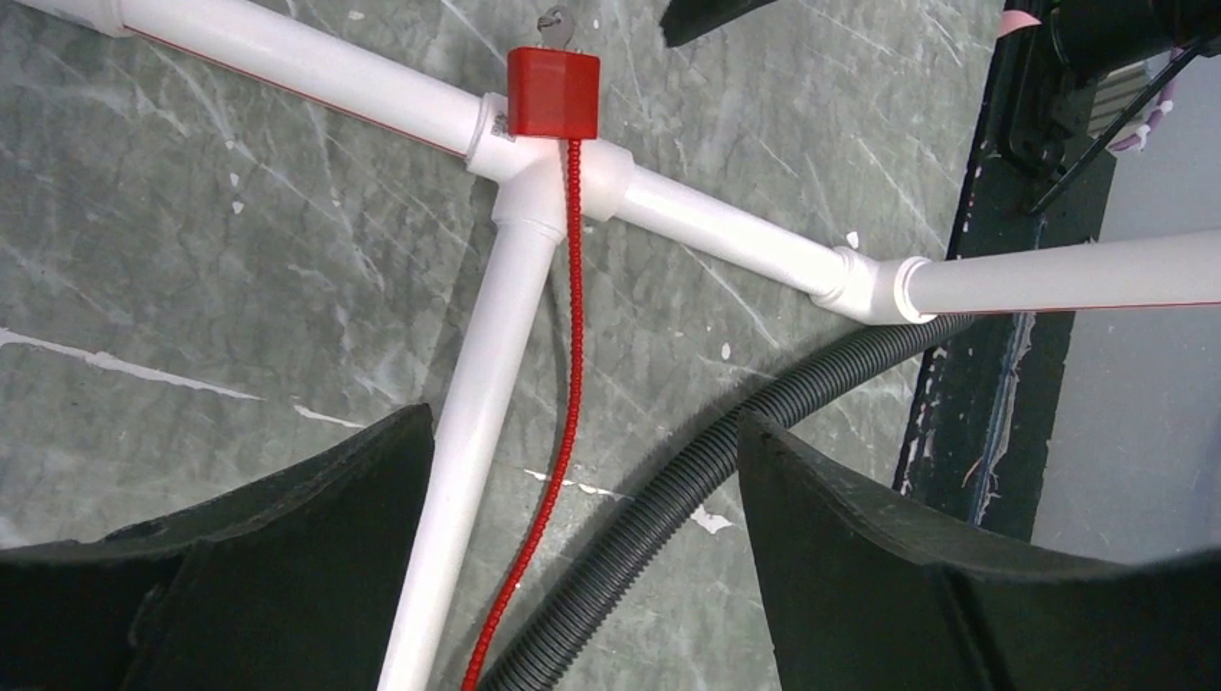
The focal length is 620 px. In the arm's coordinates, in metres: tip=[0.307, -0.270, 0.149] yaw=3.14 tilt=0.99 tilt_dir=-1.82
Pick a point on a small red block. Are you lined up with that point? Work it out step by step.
Small red block: pixel (553, 75)
Going straight down, the gripper lands at: (498, 407)
Error right in the picture ≈ 0.011 m
Error up in the picture ≈ 0.123 m
Picture right, in the arm's axes = (cos(yaw), sin(yaw)) = (cos(3.14), sin(3.14)) = (-1.000, 0.002)
Picture up, in the arm's axes = (-sin(yaw), cos(yaw)) = (-0.002, -1.000)
Move = error right × picture right + error up × picture up = 0.011 × (-1.000, 0.002) + 0.123 × (-0.002, -1.000) = (-0.011, -0.123) m
Goal = tip + move = (0.307, -0.270) + (-0.011, -0.123) = (0.296, -0.393) m
Length of the move = √((-0.011)² + (-0.123)²) = 0.123 m
Lined up (within 0.02 m)? 0.123 ≥ 0.02, so no
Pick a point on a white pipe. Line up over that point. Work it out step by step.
White pipe: pixel (1151, 272)
Going straight down, the gripper lands at: (498, 407)
Error right in the picture ≈ 0.198 m
Error up in the picture ≈ 0.049 m
Picture right, in the arm's axes = (cos(yaw), sin(yaw)) = (cos(3.14), sin(3.14)) = (-1.000, 0.002)
Picture up, in the arm's axes = (-sin(yaw), cos(yaw)) = (-0.002, -1.000)
Move = error right × picture right + error up × picture up = 0.198 × (-1.000, 0.002) + 0.049 × (-0.002, -1.000) = (-0.198, -0.049) m
Goal = tip + move = (0.307, -0.270) + (-0.198, -0.049) = (0.109, -0.319) m
Length of the move = √((-0.198)² + (-0.049)²) = 0.204 m
Lined up already (within 0.02 m)? 0.204 ≥ 0.02, so no
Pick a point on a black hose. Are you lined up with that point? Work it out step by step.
Black hose: pixel (540, 654)
Going straight down, the gripper lands at: (498, 407)
Error right in the picture ≈ 0.022 m
Error up in the picture ≈ -0.105 m
Picture right, in the arm's axes = (cos(yaw), sin(yaw)) = (cos(3.14), sin(3.14)) = (-1.000, 0.002)
Picture up, in the arm's axes = (-sin(yaw), cos(yaw)) = (-0.002, -1.000)
Move = error right × picture right + error up × picture up = 0.022 × (-1.000, 0.002) + (-0.105) × (-0.002, -1.000) = (-0.022, 0.105) m
Goal = tip + move = (0.307, -0.270) + (-0.022, 0.105) = (0.285, -0.165) m
Length of the move = √((-0.022)² + 0.105²) = 0.107 m
Lined up (within 0.02 m)? 0.107 ≥ 0.02, so no
